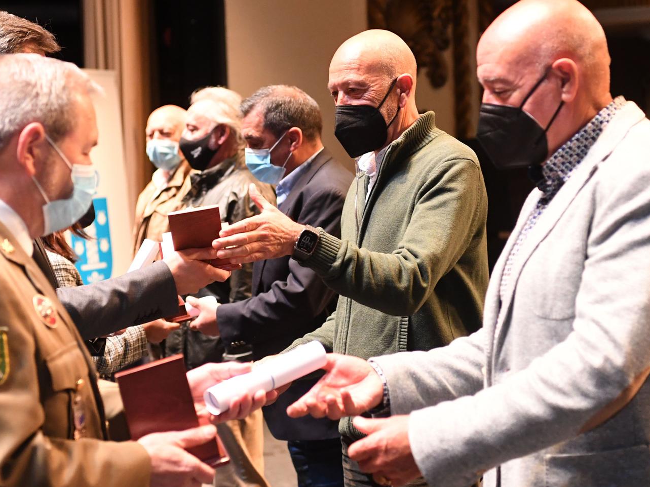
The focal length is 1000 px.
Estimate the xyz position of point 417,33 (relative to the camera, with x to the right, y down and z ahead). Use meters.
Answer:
(0.60, -1.36, 6.51)

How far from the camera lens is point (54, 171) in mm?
1507

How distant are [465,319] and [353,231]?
1.30 feet

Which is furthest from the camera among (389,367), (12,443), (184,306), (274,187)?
(274,187)

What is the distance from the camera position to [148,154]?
478cm

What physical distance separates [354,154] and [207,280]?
616mm

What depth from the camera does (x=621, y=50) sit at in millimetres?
8303

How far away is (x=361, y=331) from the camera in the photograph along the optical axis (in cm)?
251

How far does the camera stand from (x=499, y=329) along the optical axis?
68.0 inches

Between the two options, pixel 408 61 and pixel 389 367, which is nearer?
pixel 389 367

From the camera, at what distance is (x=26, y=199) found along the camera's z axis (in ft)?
4.99

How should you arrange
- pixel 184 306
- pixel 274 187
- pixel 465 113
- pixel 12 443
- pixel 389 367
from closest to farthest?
pixel 12 443, pixel 389 367, pixel 184 306, pixel 274 187, pixel 465 113

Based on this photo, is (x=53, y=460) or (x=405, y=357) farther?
(x=405, y=357)

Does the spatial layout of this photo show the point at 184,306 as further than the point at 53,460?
Yes

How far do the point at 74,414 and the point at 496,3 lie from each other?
5.97 metres

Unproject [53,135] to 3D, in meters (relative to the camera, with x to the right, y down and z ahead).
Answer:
(-0.41, -0.16, 1.49)

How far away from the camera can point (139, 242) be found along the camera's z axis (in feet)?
14.1

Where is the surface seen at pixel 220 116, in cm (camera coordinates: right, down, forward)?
(-42, -51, 400)

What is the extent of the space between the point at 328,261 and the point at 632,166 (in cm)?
89

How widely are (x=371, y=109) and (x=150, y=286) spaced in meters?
0.78

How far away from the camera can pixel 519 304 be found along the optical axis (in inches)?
66.2

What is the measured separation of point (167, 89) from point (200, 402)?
4.79 m

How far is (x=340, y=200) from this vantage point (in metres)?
3.29
